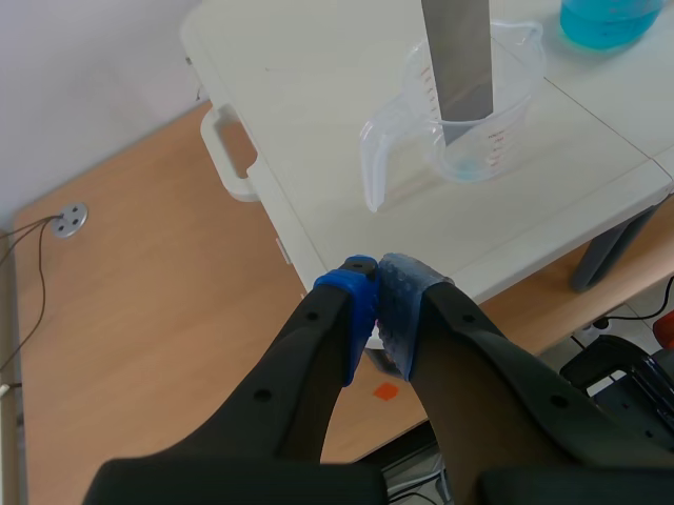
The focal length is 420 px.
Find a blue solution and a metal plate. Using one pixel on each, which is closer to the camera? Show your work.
Blue solution: pixel (595, 23), depth ≈ 34.0 cm
Metal plate: pixel (76, 215), depth ≈ 74.9 cm
Comparison: 34.0 < 74.9
Answer: blue solution
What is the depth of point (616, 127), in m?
0.32
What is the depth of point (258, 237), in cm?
62.7
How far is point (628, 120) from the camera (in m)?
0.32
